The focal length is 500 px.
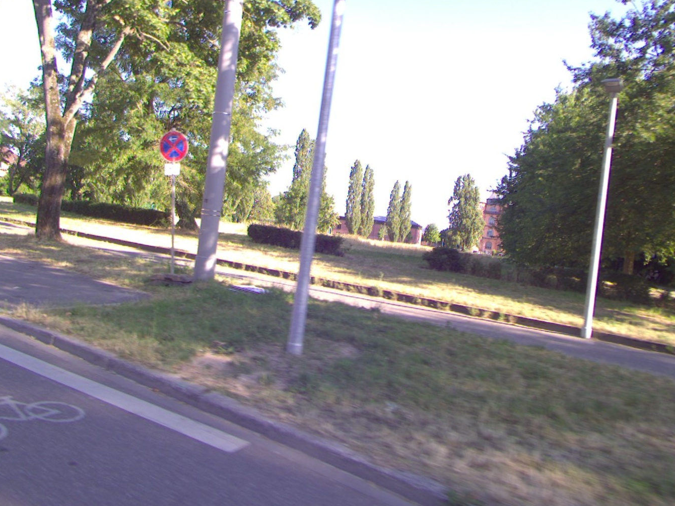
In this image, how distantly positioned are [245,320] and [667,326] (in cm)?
934

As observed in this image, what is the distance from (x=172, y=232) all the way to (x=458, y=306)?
16.9 metres

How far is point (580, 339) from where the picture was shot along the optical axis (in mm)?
9157

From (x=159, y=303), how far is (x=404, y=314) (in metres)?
4.65

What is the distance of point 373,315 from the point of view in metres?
8.85

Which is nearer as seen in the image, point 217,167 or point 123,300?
point 123,300

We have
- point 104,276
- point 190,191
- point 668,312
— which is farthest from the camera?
point 190,191

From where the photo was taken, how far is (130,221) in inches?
1151

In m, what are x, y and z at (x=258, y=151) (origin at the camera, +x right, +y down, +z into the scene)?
(-4.57, -5.65, 28.76)

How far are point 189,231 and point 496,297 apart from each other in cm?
1612

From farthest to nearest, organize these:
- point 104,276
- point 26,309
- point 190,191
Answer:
point 190,191 → point 104,276 → point 26,309

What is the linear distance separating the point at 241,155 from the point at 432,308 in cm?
2013

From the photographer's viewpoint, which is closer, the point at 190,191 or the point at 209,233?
the point at 209,233

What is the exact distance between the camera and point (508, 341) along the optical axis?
25.4 ft

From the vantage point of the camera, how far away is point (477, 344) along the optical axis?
720 centimetres

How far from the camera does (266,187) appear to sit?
1111 inches

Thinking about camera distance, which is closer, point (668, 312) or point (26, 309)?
point (26, 309)

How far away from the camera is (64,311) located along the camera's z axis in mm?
7110

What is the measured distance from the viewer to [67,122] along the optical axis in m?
14.8

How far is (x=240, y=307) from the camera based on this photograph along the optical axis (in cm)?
809

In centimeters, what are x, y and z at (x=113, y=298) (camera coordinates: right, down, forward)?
(-388, 75, 867)

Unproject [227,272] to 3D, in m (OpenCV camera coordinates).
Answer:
(-3.03, 0.51, 13.75)

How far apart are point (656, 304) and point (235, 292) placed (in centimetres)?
1306
